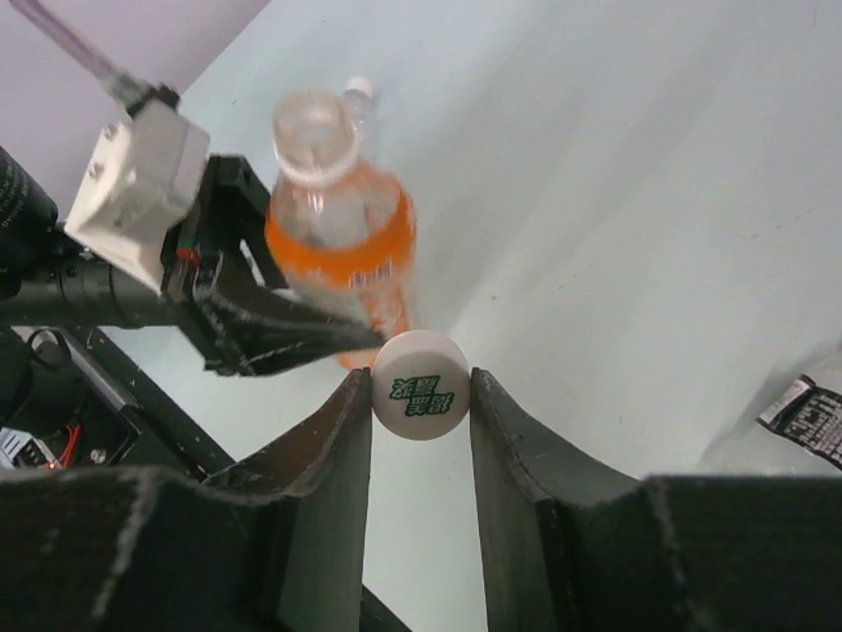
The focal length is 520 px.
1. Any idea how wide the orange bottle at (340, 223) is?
6.4 centimeters
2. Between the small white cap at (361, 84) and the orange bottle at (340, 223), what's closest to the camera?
The orange bottle
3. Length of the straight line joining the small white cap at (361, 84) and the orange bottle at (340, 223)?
41.9 centimeters
